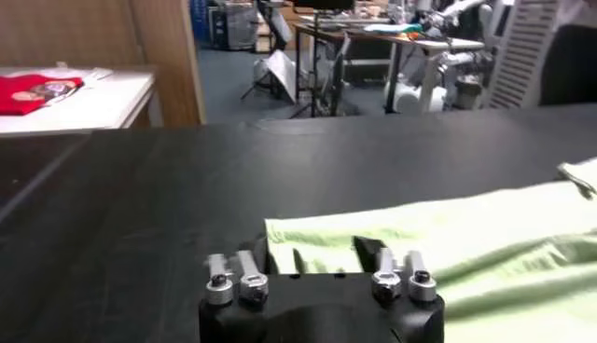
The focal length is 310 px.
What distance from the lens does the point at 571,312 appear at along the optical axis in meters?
0.250

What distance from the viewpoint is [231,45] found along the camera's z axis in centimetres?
595.5

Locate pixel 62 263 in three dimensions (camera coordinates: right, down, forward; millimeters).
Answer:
(-212, 81, 271)

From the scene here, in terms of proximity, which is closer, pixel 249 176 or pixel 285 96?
pixel 249 176

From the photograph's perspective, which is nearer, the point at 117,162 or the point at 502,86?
the point at 117,162

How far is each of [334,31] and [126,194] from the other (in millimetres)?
2267

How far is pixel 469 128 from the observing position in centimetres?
56.6

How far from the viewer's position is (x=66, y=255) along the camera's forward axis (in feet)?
0.914

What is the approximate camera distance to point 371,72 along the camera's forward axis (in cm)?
397.4

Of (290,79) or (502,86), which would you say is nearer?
(502,86)

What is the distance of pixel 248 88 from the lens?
146.55 inches

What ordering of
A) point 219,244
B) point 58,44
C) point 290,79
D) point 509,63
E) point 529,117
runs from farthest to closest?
point 290,79 > point 509,63 > point 58,44 > point 529,117 > point 219,244

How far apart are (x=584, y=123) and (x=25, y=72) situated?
1.366 metres

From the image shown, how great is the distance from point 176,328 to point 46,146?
418 mm

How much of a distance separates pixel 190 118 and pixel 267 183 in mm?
752

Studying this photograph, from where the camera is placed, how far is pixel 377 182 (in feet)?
1.318

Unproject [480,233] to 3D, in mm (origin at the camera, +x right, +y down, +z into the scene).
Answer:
(166, 56, 279)

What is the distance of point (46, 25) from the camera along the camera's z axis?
1.049m

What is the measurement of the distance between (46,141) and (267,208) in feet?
1.321

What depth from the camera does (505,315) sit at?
0.248 meters

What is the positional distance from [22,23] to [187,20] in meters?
0.650

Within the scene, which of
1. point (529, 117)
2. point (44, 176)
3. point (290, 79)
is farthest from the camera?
point (290, 79)

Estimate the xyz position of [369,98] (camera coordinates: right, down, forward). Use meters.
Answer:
(0.792, -0.832, 3.433)
